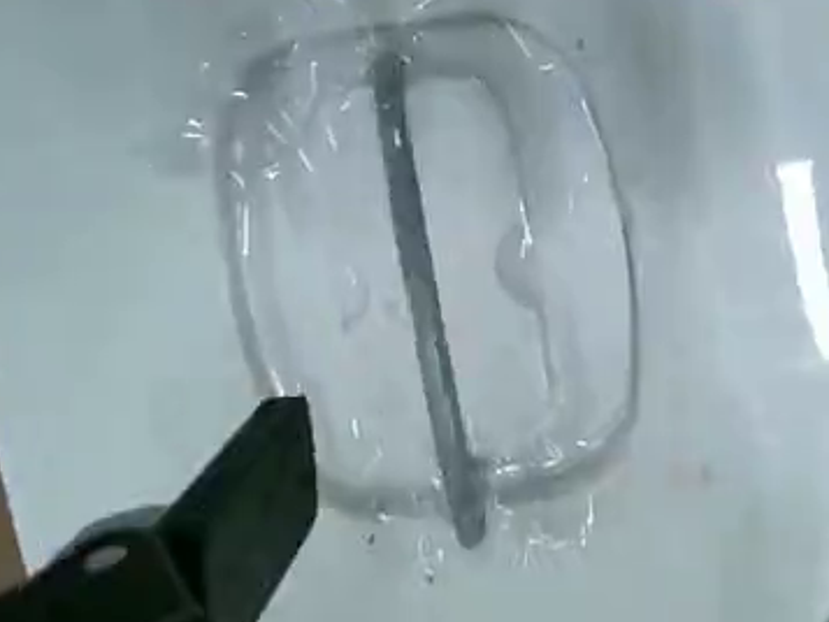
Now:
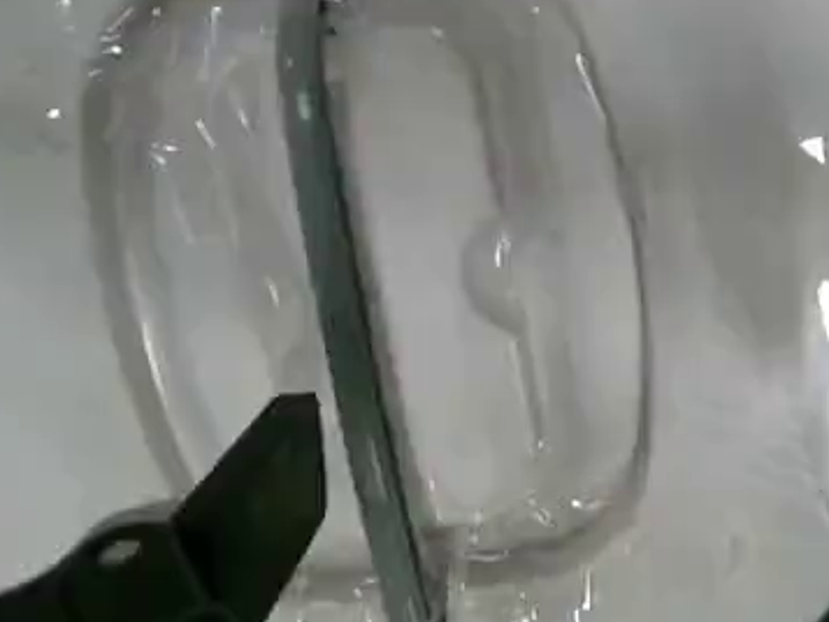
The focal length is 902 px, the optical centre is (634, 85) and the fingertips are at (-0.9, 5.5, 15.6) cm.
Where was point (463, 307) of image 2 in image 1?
[495, 288]
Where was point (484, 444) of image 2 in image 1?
[509, 394]
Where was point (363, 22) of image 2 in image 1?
[424, 73]
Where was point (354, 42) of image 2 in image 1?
[417, 89]
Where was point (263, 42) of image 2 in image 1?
[351, 90]
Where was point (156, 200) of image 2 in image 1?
[265, 203]
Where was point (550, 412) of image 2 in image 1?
[563, 372]
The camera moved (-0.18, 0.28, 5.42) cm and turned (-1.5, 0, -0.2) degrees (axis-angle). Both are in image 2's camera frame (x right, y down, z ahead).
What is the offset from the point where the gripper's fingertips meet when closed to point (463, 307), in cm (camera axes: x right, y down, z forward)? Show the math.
In image 1: (495, 288)
Lens distortion: small
Without the rotation = (495, 288) rotated by (1.5, 0, 0.2) degrees = (495, 263)
Shift in y = 263 - 307 = -44 px
Pixels from centre = 263 - 85 = 178 px
Depth = (focal length × move down - pixels from centre × move ahead) / shift = (902 × 0.28 - 178 × 5.42) / (-44) = (252.56 - 964.76) / (-44) = -712.2 / (-44) = 16.2 cm
Right of the camera = (x - centre x) × depth / focal length = (463 - 634) × 16.2 / 902 = -3.1 cm
Down from the camera = (y - centre y) × depth / focal length = (307 - 85) × 16.2 / 902 = 4.0 cm
Offset = (right, down, depth) - fingertips = (-3.1, 4.0, 16.2) - (-0.9, 5.5, 15.6) = (-2.2, -1.5, 0.6) cm
Between the fingers? maybe
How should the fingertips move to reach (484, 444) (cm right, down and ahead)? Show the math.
In image 1: (509, 394)
Lens distortion: small
Without the rotation = (509, 394) rotated by (1.5, 0, 0.2) degrees = (509, 367)
Shift in y = 367 - 444 = -77 px
Pixels from centre = 367 - 85 = 282 px
Depth = (focal length × move down - pixels from centre × move ahead) / shift = (902 × 0.28 - 282 × 5.42) / (-77) = (252.56 - 1528.44) / (-77) = -1275.88 / (-77) = 16.6 cm
Right of the camera = (x - centre x) × depth / focal length = (484 - 634) × 16.6 / 902 = -2.8 cm
Down from the camera = (y - centre y) × depth / focal length = (444 - 85) × 16.6 / 902 = 6.6 cm
Offset = (right, down, depth) - fingertips = (-2.8, 6.6, 16.6) - (-0.9, 5.5, 15.6) = (-1.9, 1.1, 1.0) cm
Between the fingers? maybe
